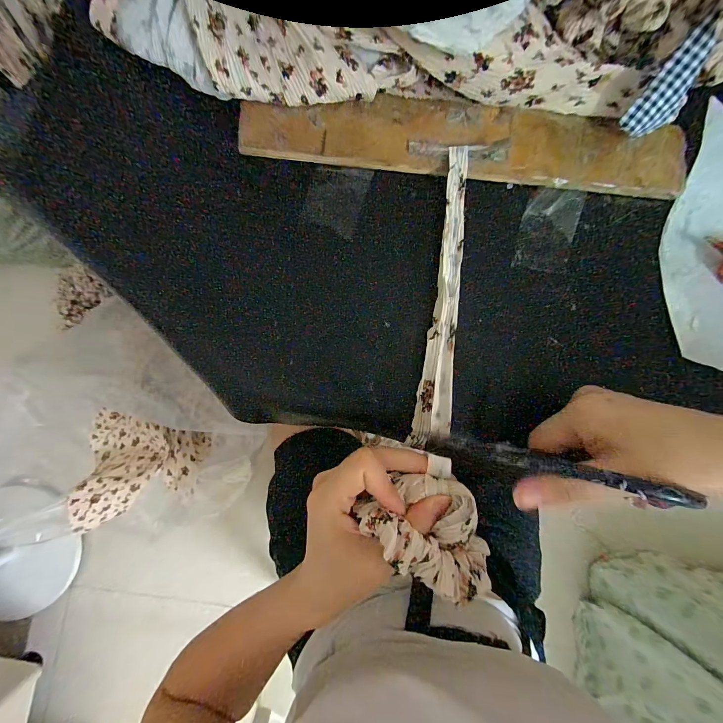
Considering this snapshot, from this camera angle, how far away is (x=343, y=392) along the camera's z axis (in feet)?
1.087

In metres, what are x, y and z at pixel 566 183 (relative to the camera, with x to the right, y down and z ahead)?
(0.170, -0.147, 0.263)

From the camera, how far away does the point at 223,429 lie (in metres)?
0.684

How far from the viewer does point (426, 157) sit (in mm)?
256

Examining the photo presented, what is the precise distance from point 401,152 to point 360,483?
25.4 cm

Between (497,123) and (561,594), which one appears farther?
(561,594)

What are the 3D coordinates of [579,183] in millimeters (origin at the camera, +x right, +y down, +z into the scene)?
(180, -147, 263)

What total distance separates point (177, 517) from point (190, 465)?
0.122m

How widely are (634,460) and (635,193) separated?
9.04 inches

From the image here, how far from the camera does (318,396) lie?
0.326m

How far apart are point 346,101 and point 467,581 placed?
1.172 ft

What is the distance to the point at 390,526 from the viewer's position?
19.0 cm

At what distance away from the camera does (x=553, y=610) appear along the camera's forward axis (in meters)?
1.079

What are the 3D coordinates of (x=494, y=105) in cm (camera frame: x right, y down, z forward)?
(11.0, -21.3, 26.4)

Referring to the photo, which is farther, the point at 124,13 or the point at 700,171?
the point at 700,171

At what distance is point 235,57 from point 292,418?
11.35 inches

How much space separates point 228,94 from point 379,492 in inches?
12.29

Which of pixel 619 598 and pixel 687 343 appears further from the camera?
pixel 619 598

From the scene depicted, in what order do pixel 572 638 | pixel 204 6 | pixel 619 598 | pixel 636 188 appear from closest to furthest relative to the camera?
pixel 204 6 < pixel 636 188 < pixel 619 598 < pixel 572 638

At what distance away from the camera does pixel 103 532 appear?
3.125 feet

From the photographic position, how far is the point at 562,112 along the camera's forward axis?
262 millimetres

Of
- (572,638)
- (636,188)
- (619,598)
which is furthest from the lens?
(572,638)

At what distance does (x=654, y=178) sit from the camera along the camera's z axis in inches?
10.46
